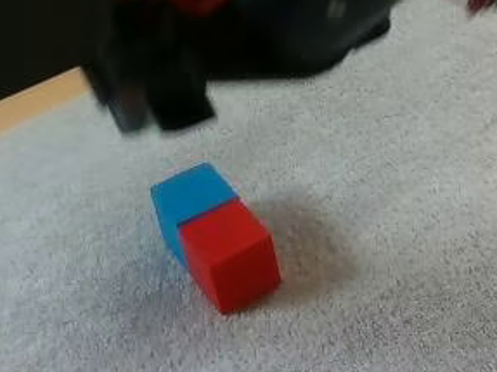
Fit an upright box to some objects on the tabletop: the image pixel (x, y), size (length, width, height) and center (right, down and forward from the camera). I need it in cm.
red cube: [229, 253]; [4.4, 3.8, 4.1]; [-1.1, 4.4, 59.0] cm
blue cube: [196, 191]; [4.2, 3.7, 4.2]; [-3.1, 1.9, 62.3] cm

